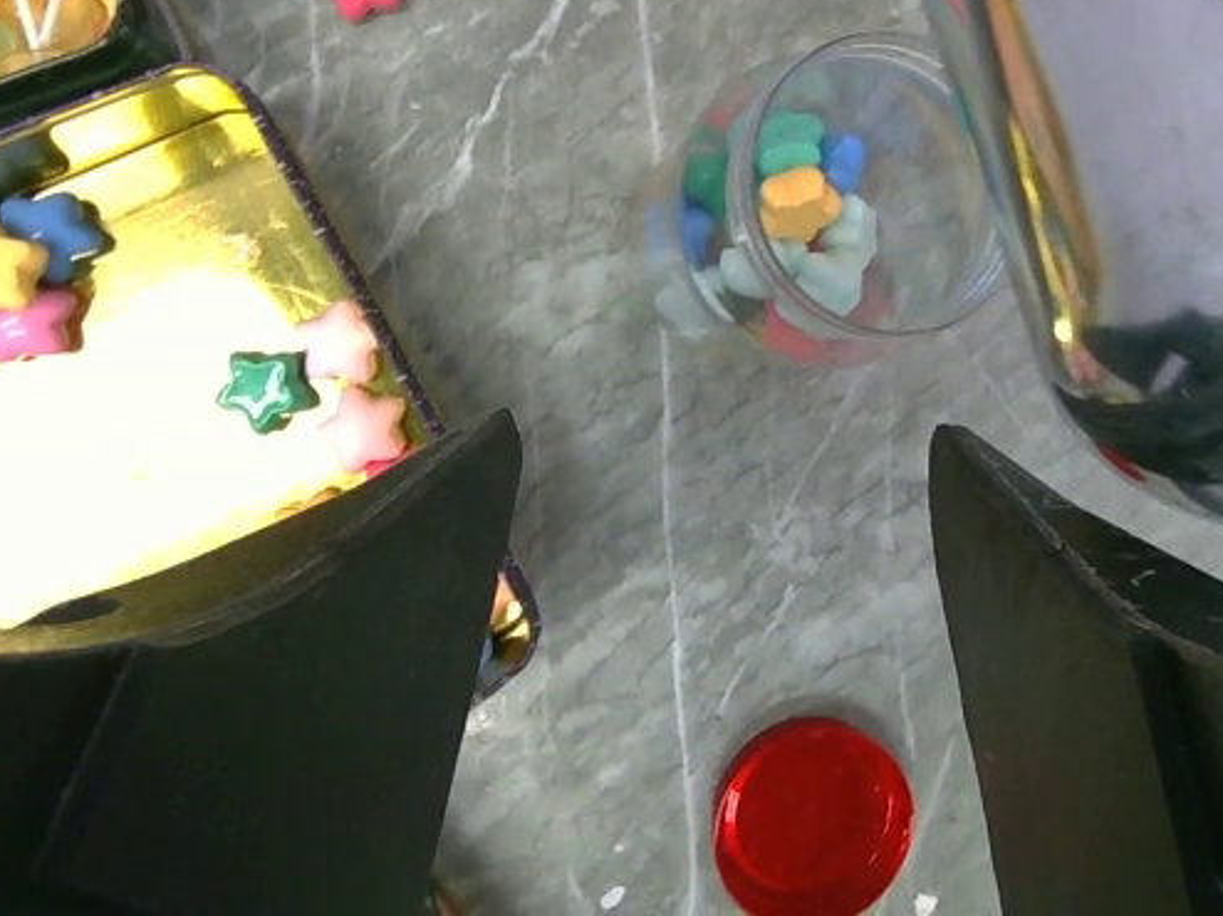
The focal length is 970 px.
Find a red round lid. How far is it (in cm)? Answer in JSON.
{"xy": [813, 813], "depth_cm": 30.9}
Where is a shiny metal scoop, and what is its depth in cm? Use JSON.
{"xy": [1159, 174], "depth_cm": 9.7}
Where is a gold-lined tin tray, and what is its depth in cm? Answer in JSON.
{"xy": [144, 474], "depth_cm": 26.0}
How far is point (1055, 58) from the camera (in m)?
0.10
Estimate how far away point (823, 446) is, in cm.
31.9
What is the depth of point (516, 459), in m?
0.15
